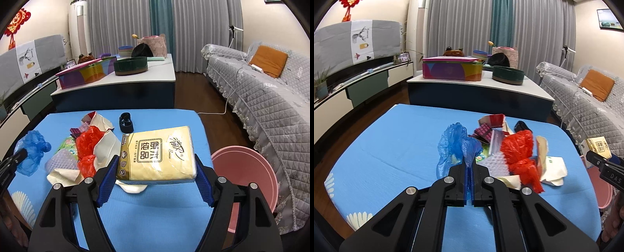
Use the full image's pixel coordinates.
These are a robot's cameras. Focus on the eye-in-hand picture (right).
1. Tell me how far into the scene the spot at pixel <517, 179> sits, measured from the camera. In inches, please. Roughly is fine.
7 in
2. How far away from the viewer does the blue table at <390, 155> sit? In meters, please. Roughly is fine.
0.25 m
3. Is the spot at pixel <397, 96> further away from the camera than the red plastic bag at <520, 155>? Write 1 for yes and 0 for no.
1
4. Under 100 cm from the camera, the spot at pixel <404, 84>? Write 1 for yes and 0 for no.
0
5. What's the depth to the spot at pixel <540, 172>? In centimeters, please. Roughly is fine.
19 cm
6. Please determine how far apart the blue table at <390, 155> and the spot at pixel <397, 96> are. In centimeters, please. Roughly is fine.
148 cm
